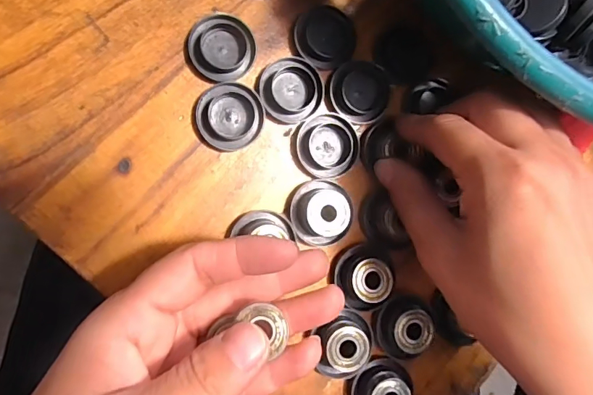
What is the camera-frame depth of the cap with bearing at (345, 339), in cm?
22.3
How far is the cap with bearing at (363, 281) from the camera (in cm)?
22.7
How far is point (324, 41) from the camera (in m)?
0.234
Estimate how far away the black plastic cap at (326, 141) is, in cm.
23.1
